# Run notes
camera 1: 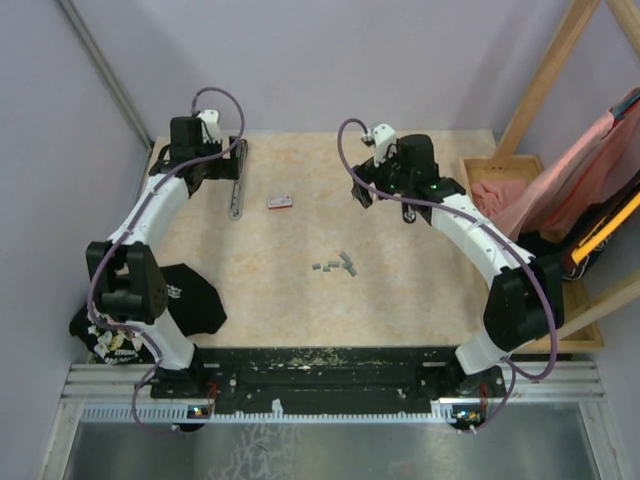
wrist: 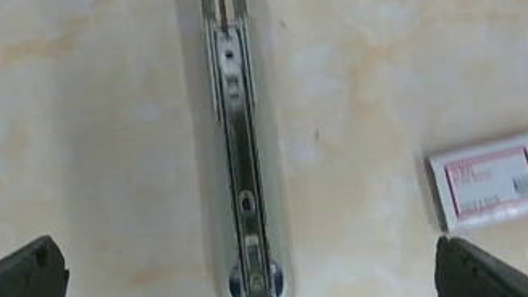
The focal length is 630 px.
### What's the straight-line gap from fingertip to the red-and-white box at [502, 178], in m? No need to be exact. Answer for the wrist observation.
0.20 m

